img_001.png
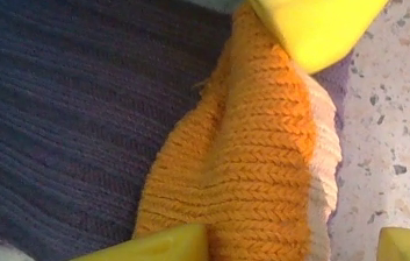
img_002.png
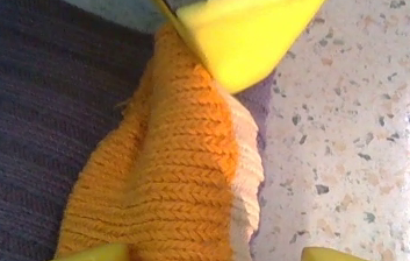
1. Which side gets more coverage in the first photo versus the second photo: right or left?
Left.
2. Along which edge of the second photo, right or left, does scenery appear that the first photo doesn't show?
Right.
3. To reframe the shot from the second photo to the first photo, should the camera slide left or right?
Left.
